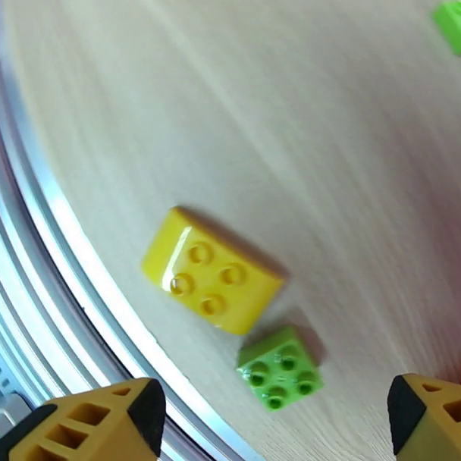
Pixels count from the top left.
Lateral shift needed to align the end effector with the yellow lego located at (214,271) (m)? 0.026 left
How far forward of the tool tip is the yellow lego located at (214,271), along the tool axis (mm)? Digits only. 53
